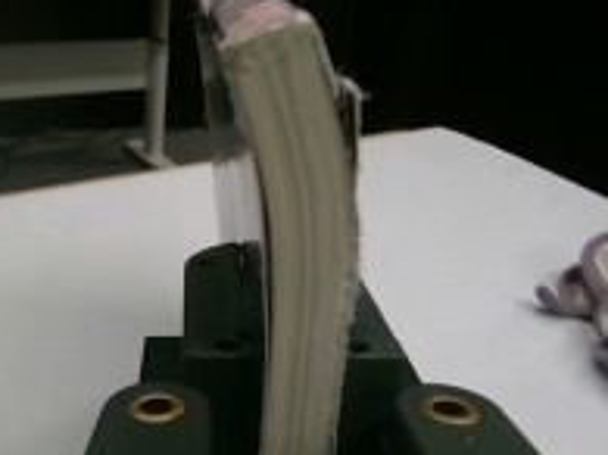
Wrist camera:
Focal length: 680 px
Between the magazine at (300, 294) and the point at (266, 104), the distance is 18 mm.
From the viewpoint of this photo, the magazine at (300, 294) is 65 mm away.
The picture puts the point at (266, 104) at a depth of 59 mm.
